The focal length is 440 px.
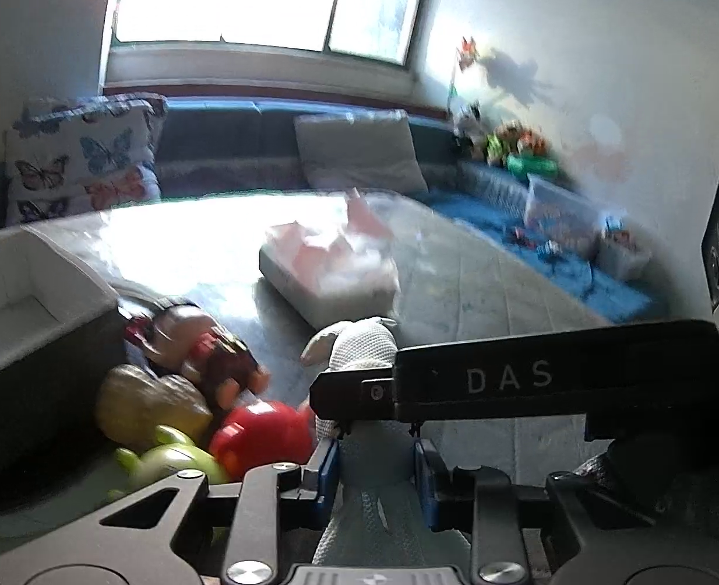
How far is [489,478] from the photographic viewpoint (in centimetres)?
9.4

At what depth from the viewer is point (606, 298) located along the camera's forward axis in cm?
141.3

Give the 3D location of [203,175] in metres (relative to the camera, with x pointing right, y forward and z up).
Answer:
(-0.681, 1.772, 0.523)

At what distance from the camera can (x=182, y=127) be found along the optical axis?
65.87 inches

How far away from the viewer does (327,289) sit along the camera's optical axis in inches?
13.39

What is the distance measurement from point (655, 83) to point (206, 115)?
205.2 cm

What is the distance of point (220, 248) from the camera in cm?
47.7

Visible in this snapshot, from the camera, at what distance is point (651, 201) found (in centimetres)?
164.5

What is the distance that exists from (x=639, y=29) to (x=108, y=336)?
2.39 meters

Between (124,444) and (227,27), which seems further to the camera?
(227,27)

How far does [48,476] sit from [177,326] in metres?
0.13

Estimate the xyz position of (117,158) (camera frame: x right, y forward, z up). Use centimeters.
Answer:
(-88.9, 137.3, 51.9)

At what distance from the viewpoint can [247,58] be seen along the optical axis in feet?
7.56

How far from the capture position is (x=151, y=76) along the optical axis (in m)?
2.05

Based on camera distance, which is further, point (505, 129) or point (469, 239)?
point (505, 129)

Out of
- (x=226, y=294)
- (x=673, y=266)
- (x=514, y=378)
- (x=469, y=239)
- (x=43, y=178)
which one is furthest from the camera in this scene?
(x=673, y=266)

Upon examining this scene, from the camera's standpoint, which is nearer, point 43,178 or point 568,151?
point 43,178

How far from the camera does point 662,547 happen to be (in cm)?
5.2

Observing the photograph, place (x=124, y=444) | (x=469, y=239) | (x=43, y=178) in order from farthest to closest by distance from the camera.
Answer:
(x=43, y=178) > (x=469, y=239) > (x=124, y=444)

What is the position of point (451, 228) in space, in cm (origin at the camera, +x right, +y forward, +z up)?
(14.7, 68.5, 10.5)

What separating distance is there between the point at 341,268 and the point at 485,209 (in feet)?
6.34

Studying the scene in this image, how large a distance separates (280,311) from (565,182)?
210.4cm

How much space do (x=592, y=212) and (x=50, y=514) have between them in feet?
6.37
